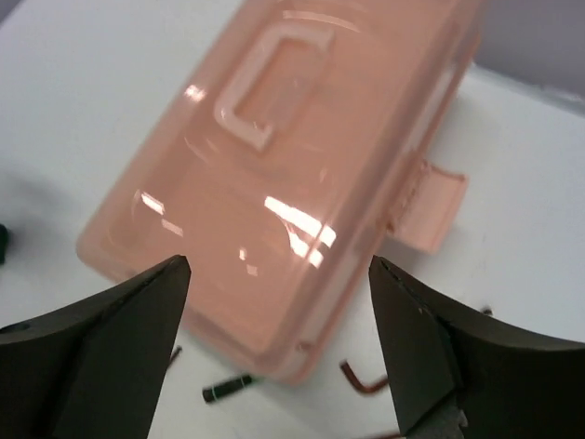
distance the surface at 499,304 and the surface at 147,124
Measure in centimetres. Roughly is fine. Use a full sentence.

The estimated distance from the surface at 147,124 to the surface at 499,304 is 54 cm.

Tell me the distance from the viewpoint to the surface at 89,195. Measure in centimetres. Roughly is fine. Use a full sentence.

The surface at 89,195 sits 54 cm from the camera.

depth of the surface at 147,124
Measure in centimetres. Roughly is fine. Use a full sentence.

The distance from the camera to the surface at 147,124 is 56 cm.

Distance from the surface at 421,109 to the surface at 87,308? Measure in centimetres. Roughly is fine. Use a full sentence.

As the crow flies, the surface at 87,308 to the surface at 421,109 is 29 cm.

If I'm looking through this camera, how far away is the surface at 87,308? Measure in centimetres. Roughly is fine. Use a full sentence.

In camera coordinates, the surface at 87,308 has a depth of 9 cm.

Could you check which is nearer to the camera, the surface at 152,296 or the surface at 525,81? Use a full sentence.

For the surface at 152,296 versus the surface at 525,81, closer to the camera is the surface at 152,296.

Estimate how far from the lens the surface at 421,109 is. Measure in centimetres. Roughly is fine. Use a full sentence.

In this image, the depth of the surface at 421,109 is roughly 31 cm.

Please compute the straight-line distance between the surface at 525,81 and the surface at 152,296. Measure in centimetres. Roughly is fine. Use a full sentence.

The surface at 152,296 lies at a distance from the surface at 525,81 of about 56 cm.

